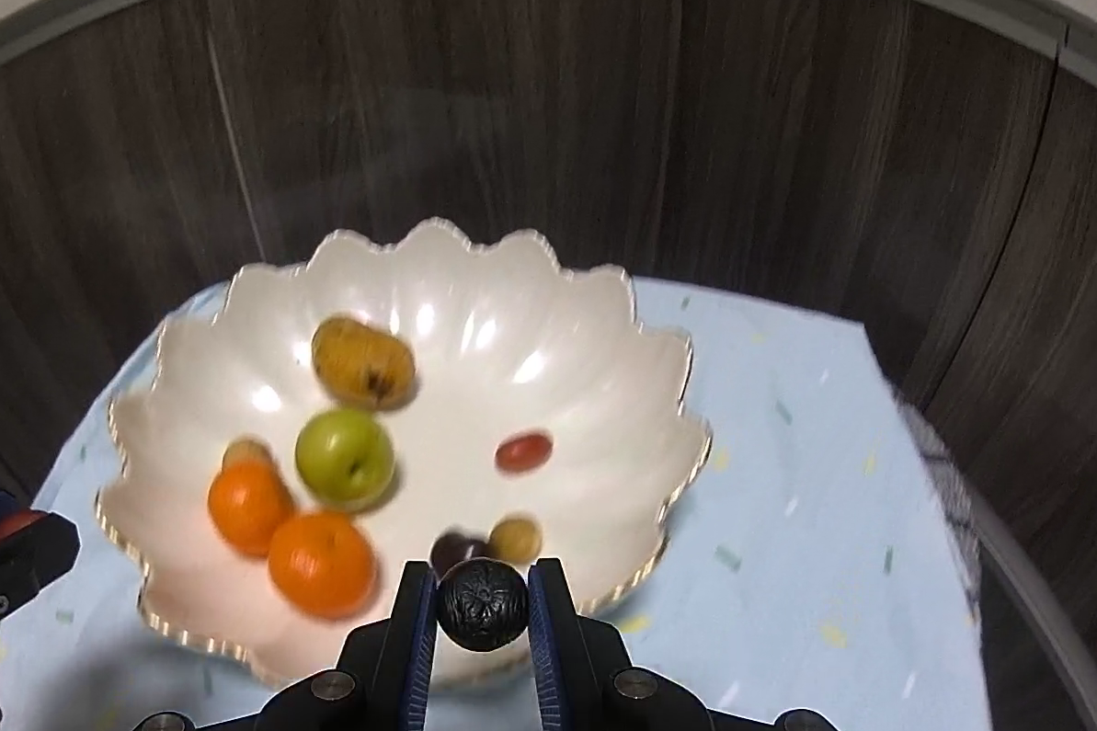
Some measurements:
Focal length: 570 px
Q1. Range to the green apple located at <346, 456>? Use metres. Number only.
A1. 0.248

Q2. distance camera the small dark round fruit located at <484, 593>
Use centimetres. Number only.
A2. 11.6

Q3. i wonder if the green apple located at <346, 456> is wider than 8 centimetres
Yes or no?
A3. no

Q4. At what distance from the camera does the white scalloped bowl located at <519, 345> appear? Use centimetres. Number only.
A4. 33.0

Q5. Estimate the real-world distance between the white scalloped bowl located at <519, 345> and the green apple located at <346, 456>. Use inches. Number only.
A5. 5.2

